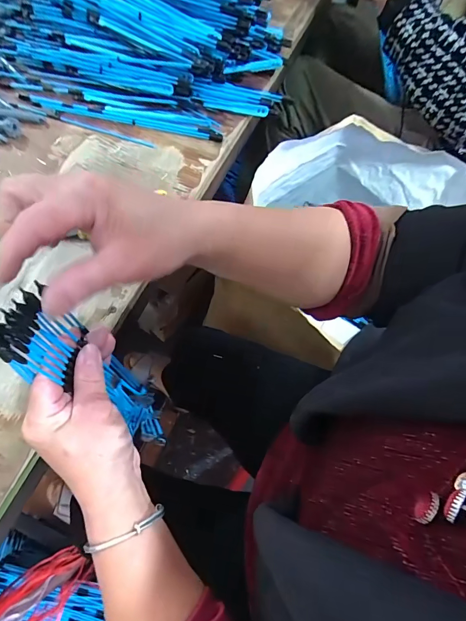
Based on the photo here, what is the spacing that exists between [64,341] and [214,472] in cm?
89.7

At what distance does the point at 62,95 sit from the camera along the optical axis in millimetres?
505

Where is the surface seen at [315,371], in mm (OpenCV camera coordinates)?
(116, 95, 513)

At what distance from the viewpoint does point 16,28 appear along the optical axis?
0.540 m

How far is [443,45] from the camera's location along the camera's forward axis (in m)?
0.530

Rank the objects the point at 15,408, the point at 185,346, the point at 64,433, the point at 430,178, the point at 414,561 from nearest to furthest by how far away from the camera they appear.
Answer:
the point at 414,561 → the point at 64,433 → the point at 15,408 → the point at 185,346 → the point at 430,178

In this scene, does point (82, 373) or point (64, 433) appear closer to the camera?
point (64, 433)

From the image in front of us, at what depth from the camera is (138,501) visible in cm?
22.4

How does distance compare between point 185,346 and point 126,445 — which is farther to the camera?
point 185,346

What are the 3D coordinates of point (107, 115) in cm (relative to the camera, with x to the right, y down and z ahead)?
(-17.6, -25.9, 49.2)

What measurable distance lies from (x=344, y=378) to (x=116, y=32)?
539mm

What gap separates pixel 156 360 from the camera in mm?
905

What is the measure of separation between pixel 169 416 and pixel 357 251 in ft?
2.952

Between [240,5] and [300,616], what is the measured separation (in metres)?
0.630

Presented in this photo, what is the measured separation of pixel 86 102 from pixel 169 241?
423 mm

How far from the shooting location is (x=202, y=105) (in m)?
0.510

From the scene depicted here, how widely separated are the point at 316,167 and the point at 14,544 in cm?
106.6

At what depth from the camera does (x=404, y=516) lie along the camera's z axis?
0.160 metres

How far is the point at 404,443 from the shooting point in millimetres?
190

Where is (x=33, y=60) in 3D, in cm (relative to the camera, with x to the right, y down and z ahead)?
(-29.3, -35.3, 51.7)

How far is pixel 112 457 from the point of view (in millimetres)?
217

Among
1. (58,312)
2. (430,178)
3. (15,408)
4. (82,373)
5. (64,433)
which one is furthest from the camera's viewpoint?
(430,178)

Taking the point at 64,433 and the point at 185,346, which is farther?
the point at 185,346
